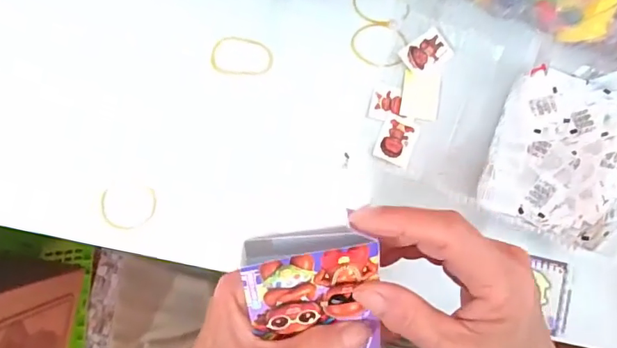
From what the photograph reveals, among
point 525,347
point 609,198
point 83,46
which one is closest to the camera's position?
point 525,347

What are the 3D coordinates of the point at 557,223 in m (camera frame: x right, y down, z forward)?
(0.203, 0.040, 0.398)

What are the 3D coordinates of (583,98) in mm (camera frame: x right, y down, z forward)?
(233, -64, 418)

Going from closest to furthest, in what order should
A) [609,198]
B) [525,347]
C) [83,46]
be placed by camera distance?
[525,347]
[609,198]
[83,46]

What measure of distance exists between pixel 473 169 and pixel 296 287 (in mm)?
239

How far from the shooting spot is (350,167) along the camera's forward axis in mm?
414

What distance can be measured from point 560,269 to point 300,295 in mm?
288

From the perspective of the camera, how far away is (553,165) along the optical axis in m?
0.406

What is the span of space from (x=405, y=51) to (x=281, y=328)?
27.1cm

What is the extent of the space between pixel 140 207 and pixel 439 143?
0.253m

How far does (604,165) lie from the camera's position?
15.51 inches

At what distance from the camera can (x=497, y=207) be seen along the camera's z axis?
40.8cm

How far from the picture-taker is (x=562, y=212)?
397 mm

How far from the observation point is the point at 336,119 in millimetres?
416

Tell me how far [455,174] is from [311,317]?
0.717 ft

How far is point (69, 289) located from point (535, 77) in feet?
2.387

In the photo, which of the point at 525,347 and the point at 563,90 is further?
the point at 563,90

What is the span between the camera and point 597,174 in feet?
1.292

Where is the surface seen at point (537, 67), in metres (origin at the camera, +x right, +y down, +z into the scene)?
(0.199, -0.093, 0.430)

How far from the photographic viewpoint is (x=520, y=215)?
1.331 feet

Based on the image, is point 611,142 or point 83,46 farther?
point 83,46

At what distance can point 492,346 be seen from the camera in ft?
0.742

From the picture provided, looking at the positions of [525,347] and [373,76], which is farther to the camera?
[373,76]
